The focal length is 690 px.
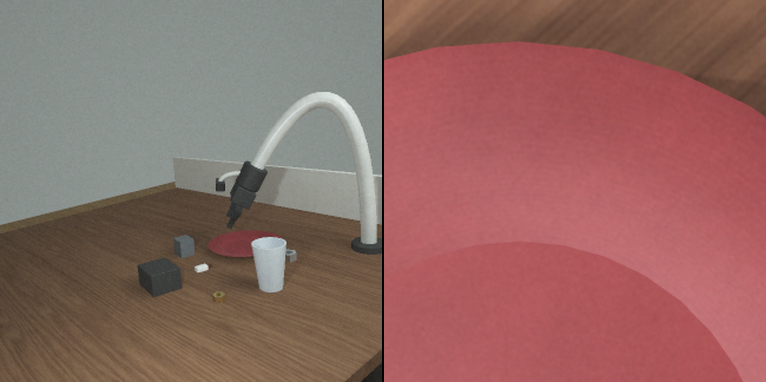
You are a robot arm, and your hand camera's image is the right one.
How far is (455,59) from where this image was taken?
16.5 centimetres

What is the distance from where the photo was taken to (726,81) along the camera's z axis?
0.184 meters

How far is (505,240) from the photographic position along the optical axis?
17.5 cm

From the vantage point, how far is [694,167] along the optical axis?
0.168 m

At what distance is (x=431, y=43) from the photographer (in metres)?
0.183

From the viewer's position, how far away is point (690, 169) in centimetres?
16.8

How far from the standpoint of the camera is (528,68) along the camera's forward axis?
0.166 meters

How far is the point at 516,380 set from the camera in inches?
6.78

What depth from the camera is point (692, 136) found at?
0.548 ft
